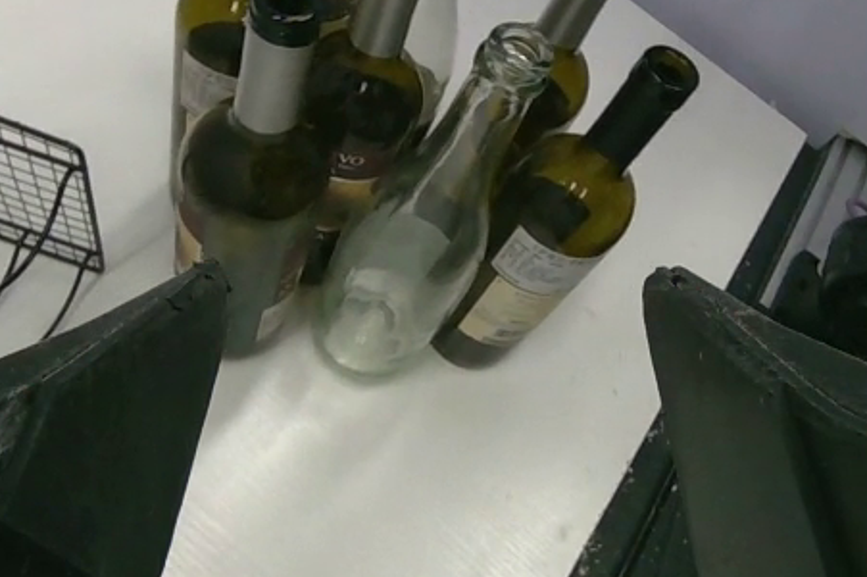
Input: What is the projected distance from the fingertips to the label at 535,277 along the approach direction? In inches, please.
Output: 6.4 inches
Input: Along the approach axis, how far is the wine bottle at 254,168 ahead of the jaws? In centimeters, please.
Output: 15.0 centimeters
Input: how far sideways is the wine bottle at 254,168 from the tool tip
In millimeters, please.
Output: 93 millimeters left
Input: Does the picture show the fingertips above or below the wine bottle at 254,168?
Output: below
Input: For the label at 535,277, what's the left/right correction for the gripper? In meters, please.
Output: 0.045 meters right
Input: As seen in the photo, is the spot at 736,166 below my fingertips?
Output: no
